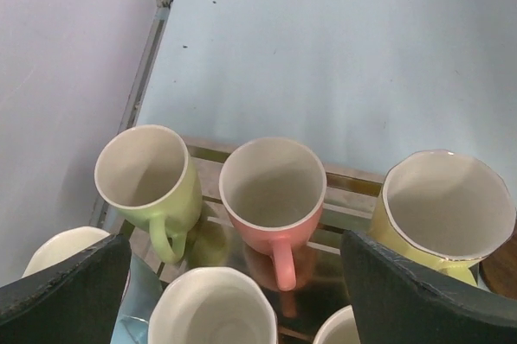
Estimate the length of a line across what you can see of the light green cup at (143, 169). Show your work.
Actual span ≈ 10.7 cm
Edge pixels: (114, 138), (195, 224)
Apparent span = √((195 − 114)² + (224 − 138)²) = 118 px
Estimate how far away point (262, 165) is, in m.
0.325
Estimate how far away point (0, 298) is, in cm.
8.3
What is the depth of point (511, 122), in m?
0.393
